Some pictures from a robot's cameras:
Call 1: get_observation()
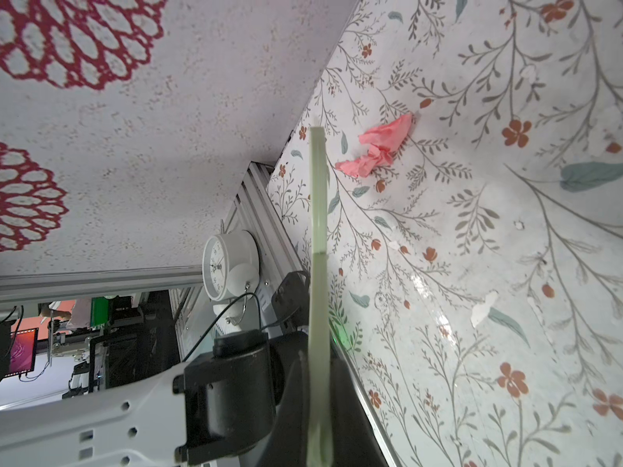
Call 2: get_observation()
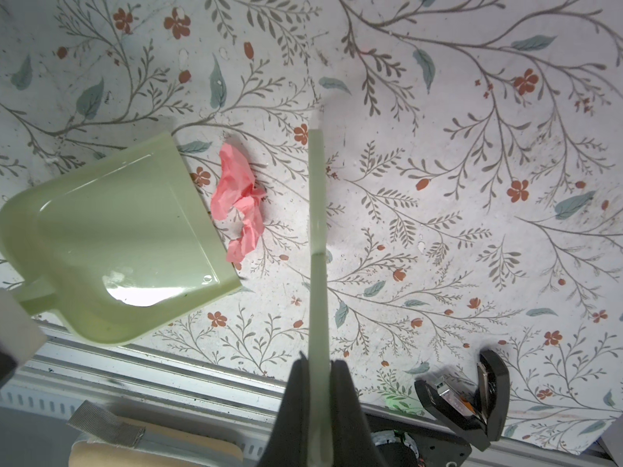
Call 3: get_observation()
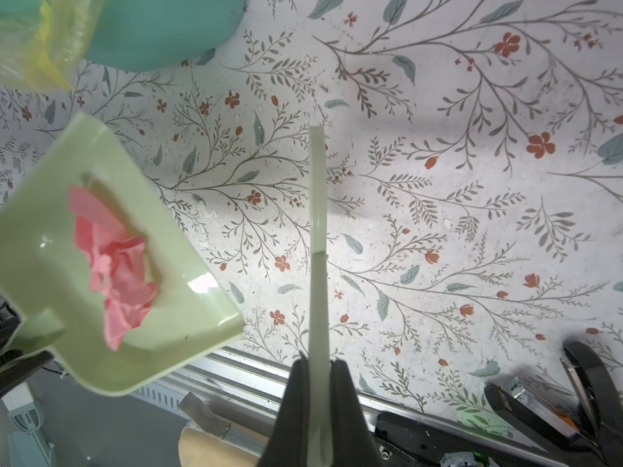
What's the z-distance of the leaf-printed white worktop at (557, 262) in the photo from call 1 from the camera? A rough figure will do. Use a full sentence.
Along the camera's viewing axis, the leaf-printed white worktop at (557, 262) in the photo from call 1 is 164 mm out.
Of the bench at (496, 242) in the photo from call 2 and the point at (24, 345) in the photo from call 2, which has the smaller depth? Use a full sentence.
Between the bench at (496, 242) in the photo from call 2 and the point at (24, 345) in the photo from call 2, the one more in the foreground is the point at (24, 345) in the photo from call 2.
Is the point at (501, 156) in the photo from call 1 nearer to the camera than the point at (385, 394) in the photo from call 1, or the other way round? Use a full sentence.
Of the two, the point at (385, 394) in the photo from call 1 and the point at (501, 156) in the photo from call 1, the one nearest the camera is the point at (501, 156) in the photo from call 1.
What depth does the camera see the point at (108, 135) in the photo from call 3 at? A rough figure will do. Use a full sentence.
The z-distance from the camera to the point at (108, 135) in the photo from call 3 is 138 mm.
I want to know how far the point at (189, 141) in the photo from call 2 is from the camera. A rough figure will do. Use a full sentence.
The point at (189, 141) in the photo from call 2 lies at roughly 203 mm from the camera.
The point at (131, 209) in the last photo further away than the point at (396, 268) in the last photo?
No.
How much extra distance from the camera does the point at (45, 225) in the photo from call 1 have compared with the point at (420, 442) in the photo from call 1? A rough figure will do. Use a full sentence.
The point at (45, 225) in the photo from call 1 sits deeper in the scene than the point at (420, 442) in the photo from call 1, by 170 mm.
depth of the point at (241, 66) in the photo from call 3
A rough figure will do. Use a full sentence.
The point at (241, 66) in the photo from call 3 appears at a camera distance of 261 mm.
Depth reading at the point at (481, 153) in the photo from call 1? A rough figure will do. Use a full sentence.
Along the camera's viewing axis, the point at (481, 153) in the photo from call 1 is 198 mm out.
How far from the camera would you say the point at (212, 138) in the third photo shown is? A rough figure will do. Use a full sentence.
The range from the camera to the point at (212, 138) in the third photo shown is 288 mm.
